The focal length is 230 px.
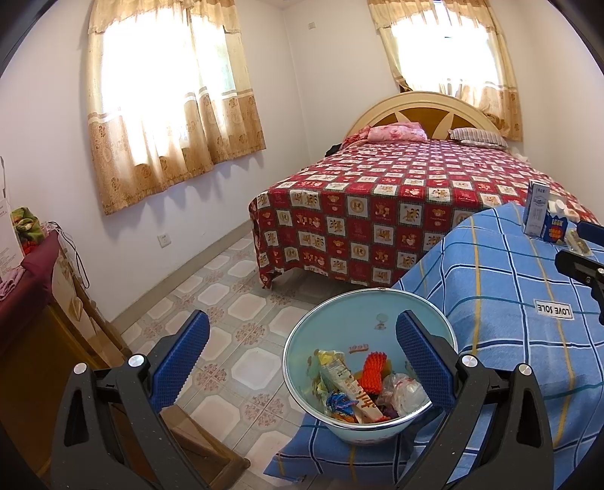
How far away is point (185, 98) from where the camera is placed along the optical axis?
123.8cm

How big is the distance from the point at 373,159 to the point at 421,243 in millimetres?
743

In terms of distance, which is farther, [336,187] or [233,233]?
[233,233]

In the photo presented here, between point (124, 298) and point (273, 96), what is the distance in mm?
2341

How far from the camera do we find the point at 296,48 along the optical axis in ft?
7.138

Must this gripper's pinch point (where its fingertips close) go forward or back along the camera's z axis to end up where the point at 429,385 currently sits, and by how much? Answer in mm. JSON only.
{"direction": "back", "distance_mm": 60}

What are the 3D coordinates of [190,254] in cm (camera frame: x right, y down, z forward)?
(-84.9, 5.2, 163.2)

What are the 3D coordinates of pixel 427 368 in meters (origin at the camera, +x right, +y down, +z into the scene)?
(0.051, 0.049, 0.075)

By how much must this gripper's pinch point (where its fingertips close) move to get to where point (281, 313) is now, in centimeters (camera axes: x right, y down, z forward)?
(-10.6, 30.2, 103.7)

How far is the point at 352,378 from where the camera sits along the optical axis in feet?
0.960

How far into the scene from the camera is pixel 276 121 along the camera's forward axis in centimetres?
225.7

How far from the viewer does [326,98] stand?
7.956 ft

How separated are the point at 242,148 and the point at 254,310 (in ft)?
4.560

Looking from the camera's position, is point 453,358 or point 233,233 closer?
point 453,358

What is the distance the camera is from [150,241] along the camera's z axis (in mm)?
1320

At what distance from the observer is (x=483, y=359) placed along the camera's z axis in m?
0.191

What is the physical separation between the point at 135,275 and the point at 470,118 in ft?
10.888

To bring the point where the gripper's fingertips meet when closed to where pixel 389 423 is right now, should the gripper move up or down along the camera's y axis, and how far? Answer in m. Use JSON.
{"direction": "down", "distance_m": 0.132}

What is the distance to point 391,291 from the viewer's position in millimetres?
335

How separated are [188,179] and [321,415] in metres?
1.710

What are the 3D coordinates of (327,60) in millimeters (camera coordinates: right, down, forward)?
(309, -2290, 2137)

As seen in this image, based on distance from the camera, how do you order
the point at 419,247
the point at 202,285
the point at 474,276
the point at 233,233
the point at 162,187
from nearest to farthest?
the point at 474,276 < the point at 419,247 < the point at 162,187 < the point at 202,285 < the point at 233,233

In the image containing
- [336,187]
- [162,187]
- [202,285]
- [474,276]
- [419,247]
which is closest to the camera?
[474,276]

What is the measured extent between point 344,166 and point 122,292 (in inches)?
61.88

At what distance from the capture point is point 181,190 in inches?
58.11

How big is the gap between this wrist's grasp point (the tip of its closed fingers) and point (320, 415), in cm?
14.9

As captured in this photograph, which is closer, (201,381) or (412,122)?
(201,381)
